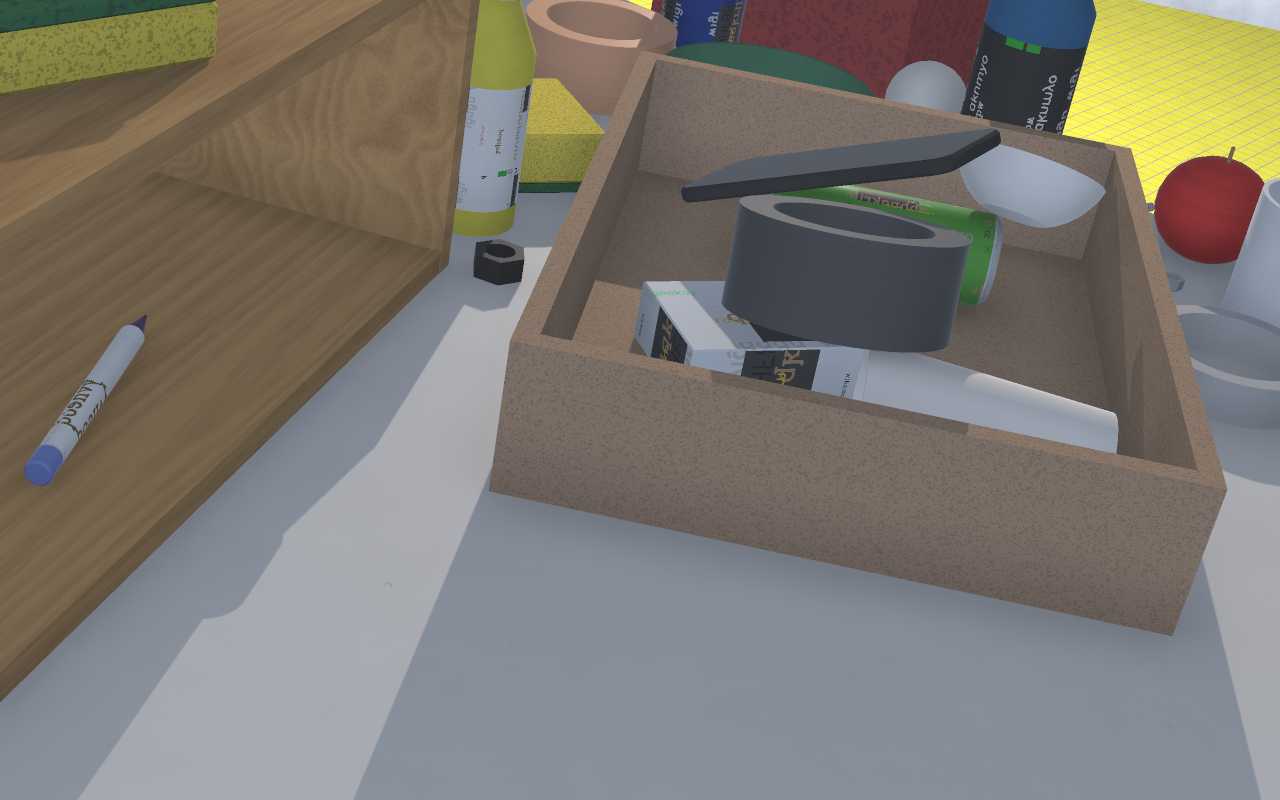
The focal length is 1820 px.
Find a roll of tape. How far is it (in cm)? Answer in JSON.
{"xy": [594, 57], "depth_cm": 119.0}
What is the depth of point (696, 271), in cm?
101.4
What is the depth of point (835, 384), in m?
0.90
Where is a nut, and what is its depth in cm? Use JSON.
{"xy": [498, 262], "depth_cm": 96.0}
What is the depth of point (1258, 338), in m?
1.02
